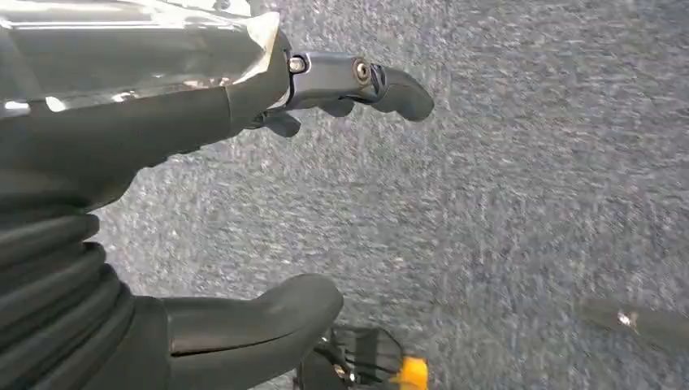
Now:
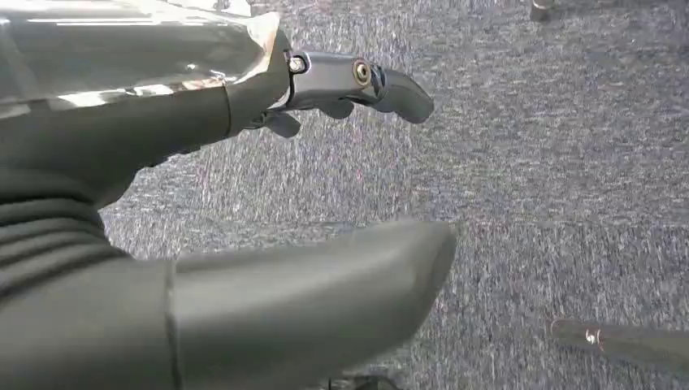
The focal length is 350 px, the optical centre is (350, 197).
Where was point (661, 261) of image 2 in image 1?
out of view
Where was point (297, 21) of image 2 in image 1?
out of view
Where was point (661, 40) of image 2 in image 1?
out of view
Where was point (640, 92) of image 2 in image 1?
out of view
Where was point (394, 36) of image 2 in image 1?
out of view
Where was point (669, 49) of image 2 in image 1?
out of view
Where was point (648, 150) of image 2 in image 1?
out of view
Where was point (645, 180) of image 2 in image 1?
out of view
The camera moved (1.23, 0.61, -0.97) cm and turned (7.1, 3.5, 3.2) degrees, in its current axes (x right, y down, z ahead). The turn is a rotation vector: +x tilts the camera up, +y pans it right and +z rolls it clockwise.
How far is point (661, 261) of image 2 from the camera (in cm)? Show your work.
Match in image 1: out of view, so can't triangulate
Depth by eye ≈ 45.5 cm
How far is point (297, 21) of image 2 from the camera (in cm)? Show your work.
Match in image 1: out of view, so can't triangulate
Depth by eye ≈ 62.2 cm
